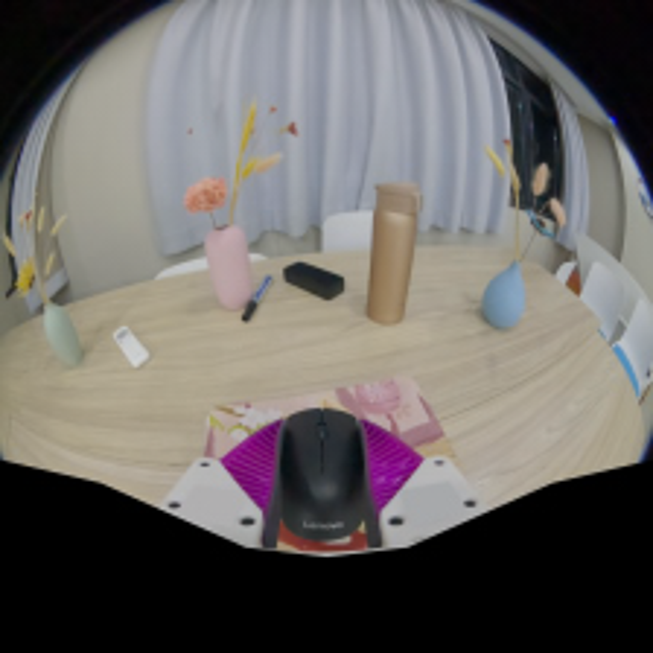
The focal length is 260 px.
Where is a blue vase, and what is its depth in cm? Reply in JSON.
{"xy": [505, 295], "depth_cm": 34.1}
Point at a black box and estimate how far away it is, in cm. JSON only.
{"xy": [313, 281], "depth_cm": 45.9}
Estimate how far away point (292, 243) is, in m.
1.032
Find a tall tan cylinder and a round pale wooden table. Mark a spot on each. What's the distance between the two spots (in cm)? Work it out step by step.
Tall tan cylinder: at (392, 252), depth ≈ 32.6 cm
Round pale wooden table: at (205, 395), depth ≈ 28.9 cm
Offset in the image plane ≈ 30.5 cm
Depth offset = 32.6 - 28.9 = 3.7 cm
Straight-line distance = √(offset in the image plane² + depth offset²) = √(30.5² + 3.7²) = 30.7 cm
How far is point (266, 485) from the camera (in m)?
0.083
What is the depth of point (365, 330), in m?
0.390
